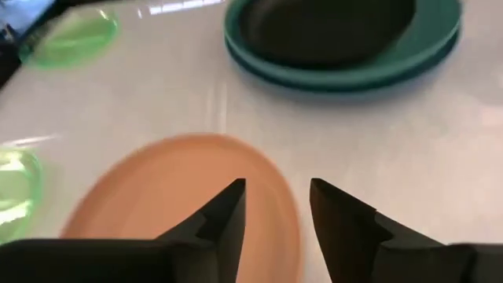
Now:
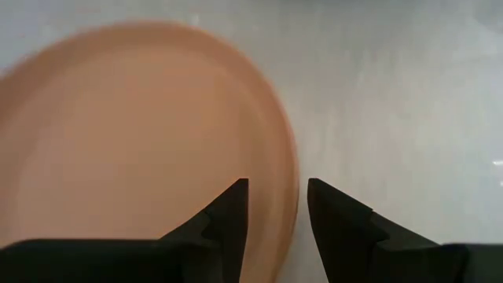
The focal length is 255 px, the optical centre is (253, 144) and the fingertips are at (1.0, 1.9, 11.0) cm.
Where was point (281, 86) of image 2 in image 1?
[295, 174]
